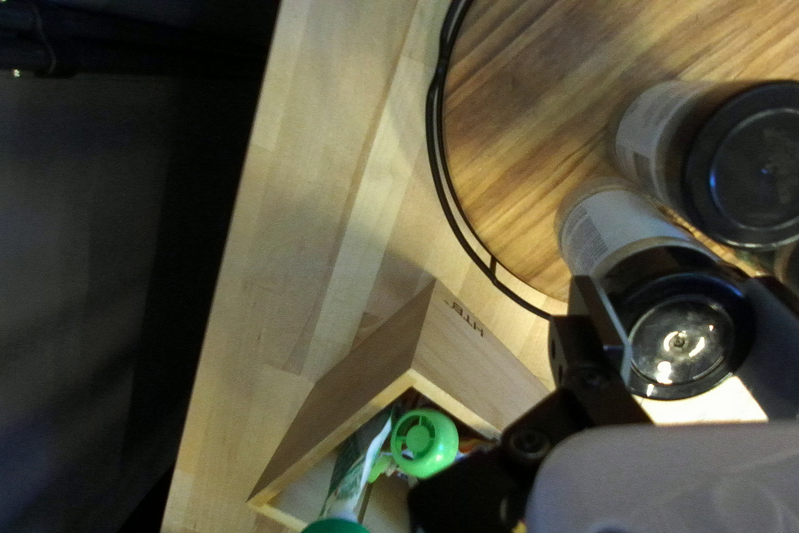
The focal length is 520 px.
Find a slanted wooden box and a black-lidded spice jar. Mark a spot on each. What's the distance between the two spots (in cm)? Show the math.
Slanted wooden box: pixel (434, 354), depth ≈ 27.1 cm
Black-lidded spice jar: pixel (737, 148), depth ≈ 16.6 cm
Gap across the image ≈ 13.2 cm
Depth gap = 27.1 − 16.6 = 10.5 cm
Total distance = √(gap across the image² + depth gap²) = √(13.2² + 10.5²) = 16.9 cm
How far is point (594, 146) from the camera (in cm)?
29.1
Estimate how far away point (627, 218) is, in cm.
19.4
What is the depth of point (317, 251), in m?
0.35
